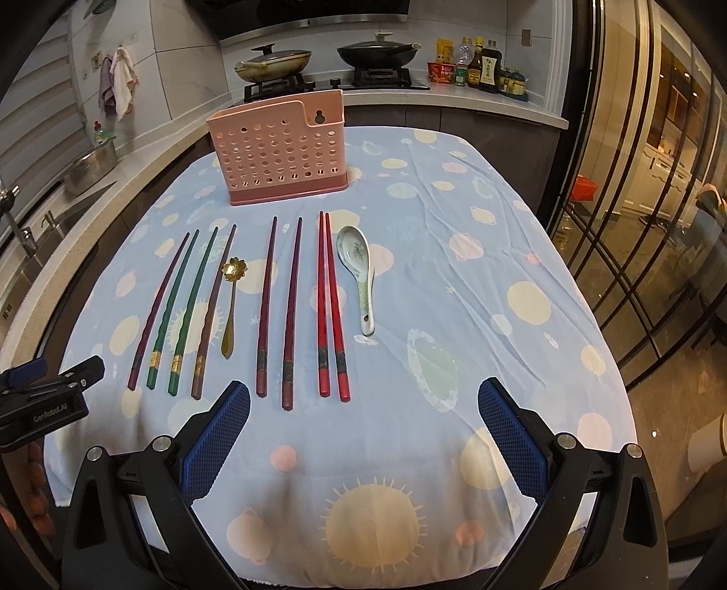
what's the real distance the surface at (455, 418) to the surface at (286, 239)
roughly 25.9cm
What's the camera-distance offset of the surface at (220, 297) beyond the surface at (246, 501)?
roughly 11.7cm
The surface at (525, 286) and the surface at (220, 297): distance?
roughly 31.8cm
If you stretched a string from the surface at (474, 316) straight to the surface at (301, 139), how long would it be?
roughly 30.2cm
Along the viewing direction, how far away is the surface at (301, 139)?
roughly 31.8cm
